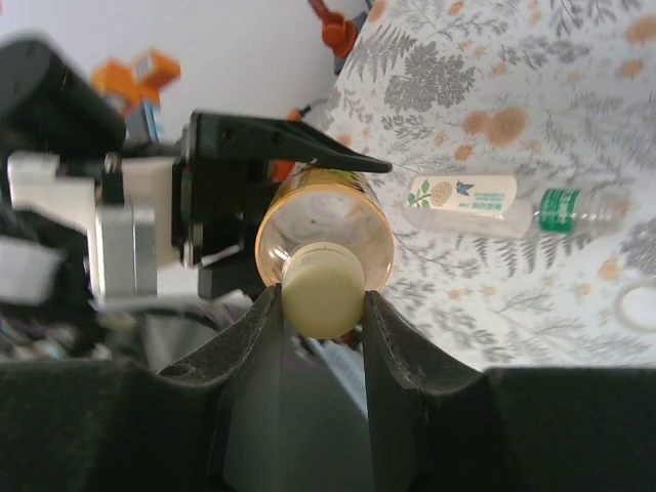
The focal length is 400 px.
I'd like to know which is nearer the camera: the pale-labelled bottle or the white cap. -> the white cap
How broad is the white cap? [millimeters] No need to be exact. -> 27 mm
